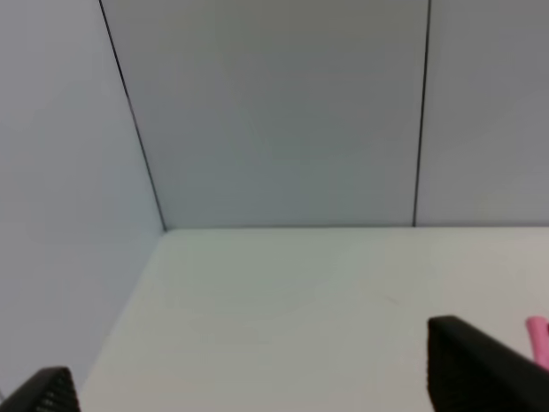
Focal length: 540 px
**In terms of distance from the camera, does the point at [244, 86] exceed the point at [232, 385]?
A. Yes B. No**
A

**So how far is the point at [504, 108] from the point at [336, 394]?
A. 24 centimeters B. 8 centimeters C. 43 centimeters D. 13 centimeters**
C

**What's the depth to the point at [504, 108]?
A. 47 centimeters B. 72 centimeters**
B

